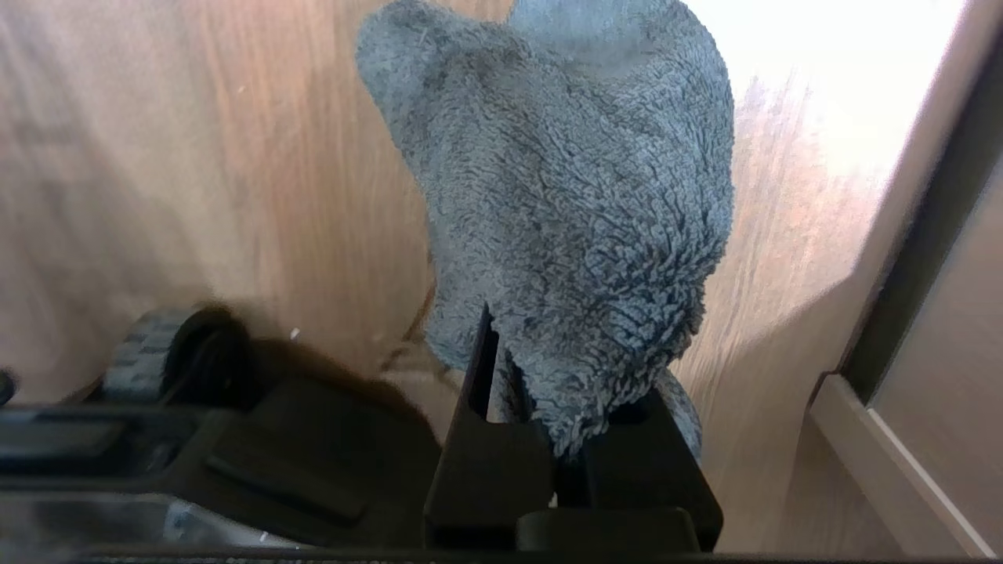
Q: The wheel at (182,349) — how long is it in mm? Digits only.
A: 125
